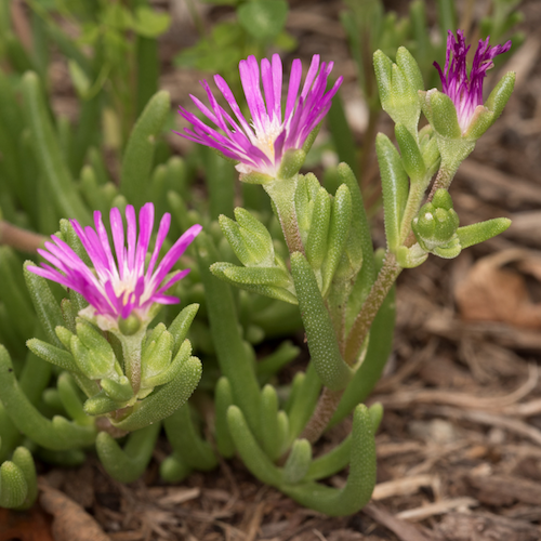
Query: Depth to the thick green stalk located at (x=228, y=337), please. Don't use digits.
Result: Fifteen centimetres
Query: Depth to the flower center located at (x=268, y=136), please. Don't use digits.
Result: Twelve centimetres
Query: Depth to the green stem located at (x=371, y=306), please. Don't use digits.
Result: Thirteen centimetres
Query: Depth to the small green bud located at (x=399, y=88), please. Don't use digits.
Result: Twelve centimetres
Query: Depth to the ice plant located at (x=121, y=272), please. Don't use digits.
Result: Twelve centimetres
